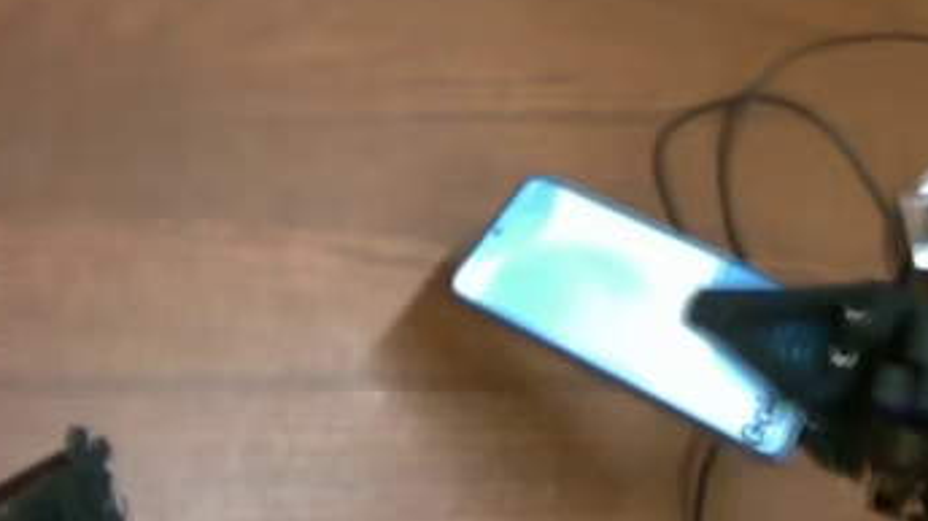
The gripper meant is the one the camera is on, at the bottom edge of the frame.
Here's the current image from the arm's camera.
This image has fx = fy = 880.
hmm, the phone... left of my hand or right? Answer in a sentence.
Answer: Pretty sure it's right.
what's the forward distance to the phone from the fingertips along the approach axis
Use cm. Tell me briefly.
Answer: The phone: 26 cm.
